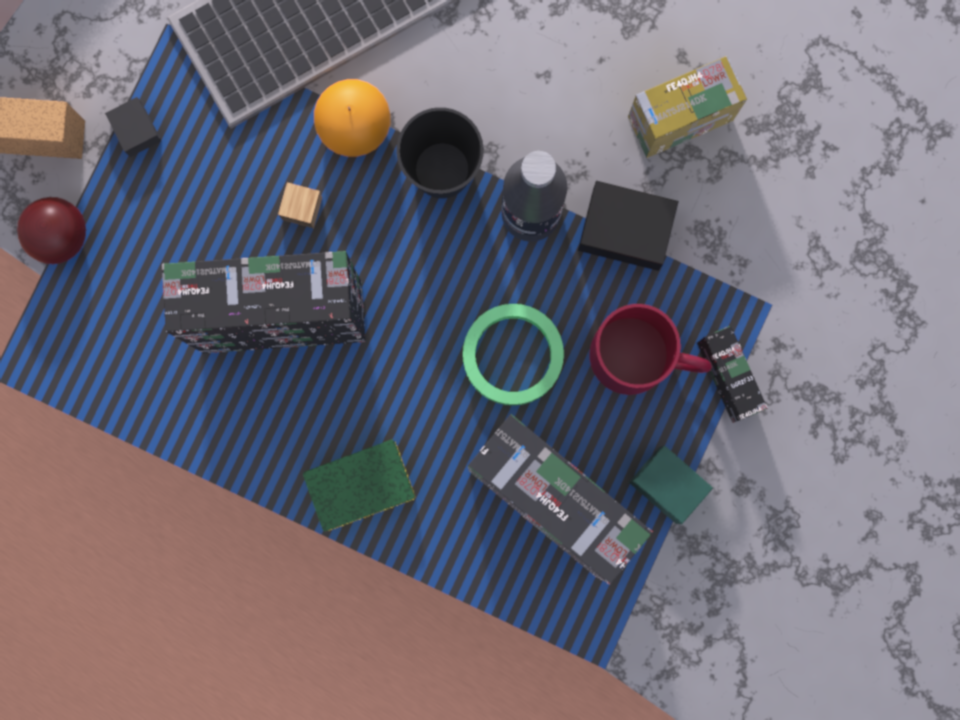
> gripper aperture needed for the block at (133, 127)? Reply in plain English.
Maybe 0.04 m.
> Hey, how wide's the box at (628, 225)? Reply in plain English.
Best guess: 0.08 m.
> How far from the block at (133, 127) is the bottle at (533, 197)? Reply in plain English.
~0.43 m
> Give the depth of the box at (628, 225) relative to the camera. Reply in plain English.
Approximately 1.72 m.
